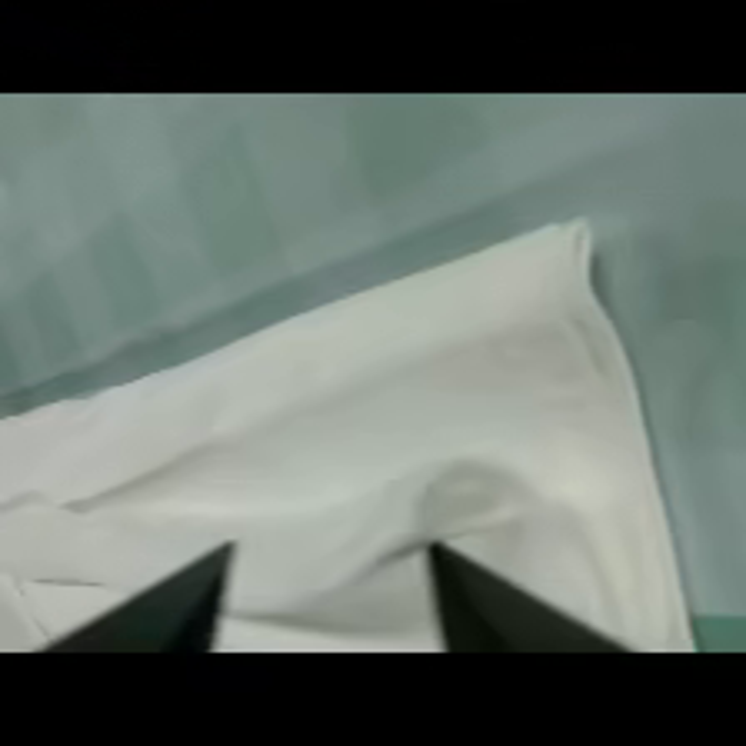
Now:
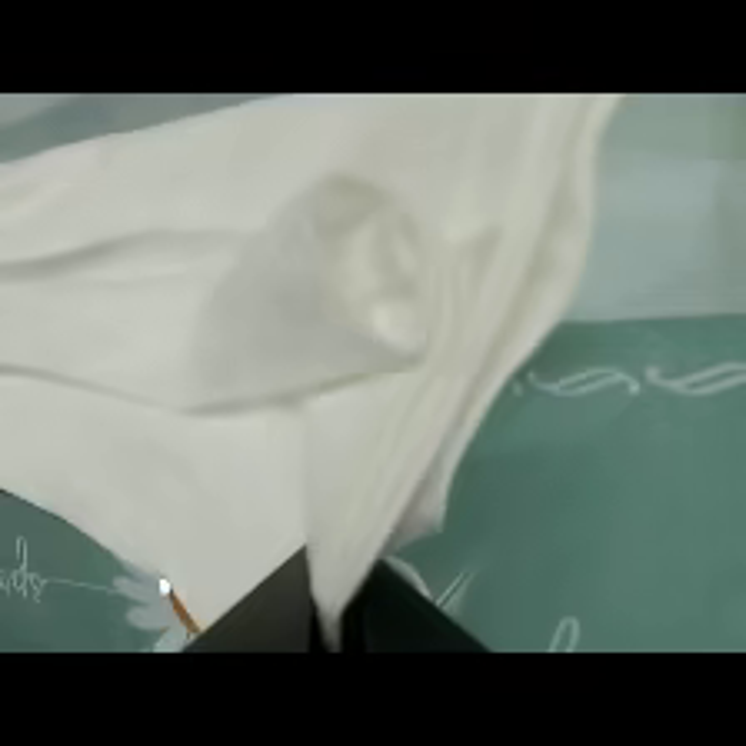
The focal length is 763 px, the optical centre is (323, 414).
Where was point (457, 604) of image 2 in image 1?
out of view
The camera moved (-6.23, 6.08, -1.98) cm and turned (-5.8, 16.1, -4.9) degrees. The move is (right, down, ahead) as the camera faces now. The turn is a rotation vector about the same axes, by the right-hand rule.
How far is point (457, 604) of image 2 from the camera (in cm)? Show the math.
In image 1: out of view, so can't triangulate
Estimated depth ≈ 30.2 cm
